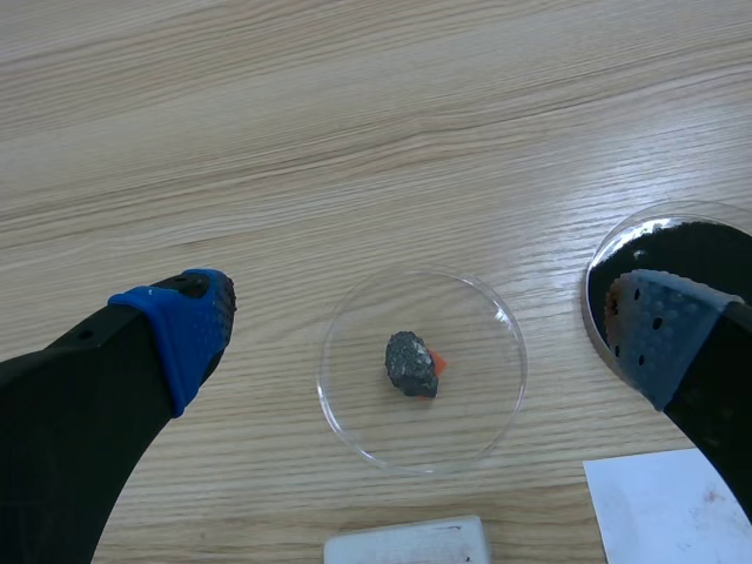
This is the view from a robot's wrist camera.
width (the petri dish at pixel 442,434) = 9.3 centimetres.
distance camera to the petri dish at pixel 442,434 = 19.7 centimetres.
